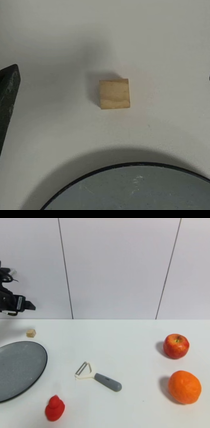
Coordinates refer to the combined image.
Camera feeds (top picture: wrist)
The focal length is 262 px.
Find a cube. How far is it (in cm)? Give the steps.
Location: (115, 93)
Endpoints: (98, 94), (129, 92)
Size in pixels = √((129 − 98)² + (94 − 92)²) = 31 px
Actual size ≈ 2.7 cm
Distance = focal length × actual size / size in pixels = 262 × 2.7 / 31 = 22.8 cm
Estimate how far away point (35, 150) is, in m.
0.26
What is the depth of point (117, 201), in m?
0.23
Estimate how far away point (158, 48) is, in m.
0.26
